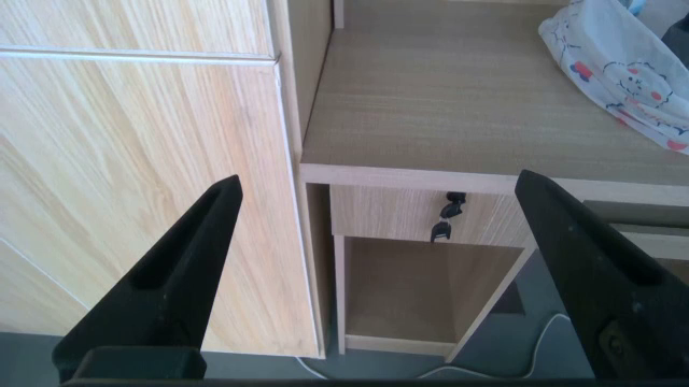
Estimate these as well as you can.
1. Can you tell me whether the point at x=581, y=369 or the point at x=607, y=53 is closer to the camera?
Checking the point at x=581, y=369 against the point at x=607, y=53, the one with less depth is the point at x=607, y=53.
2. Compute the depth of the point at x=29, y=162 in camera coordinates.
Along the camera's viewing axis, the point at x=29, y=162 is 40.5 cm out.
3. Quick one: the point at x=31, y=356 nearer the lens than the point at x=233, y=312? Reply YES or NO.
NO
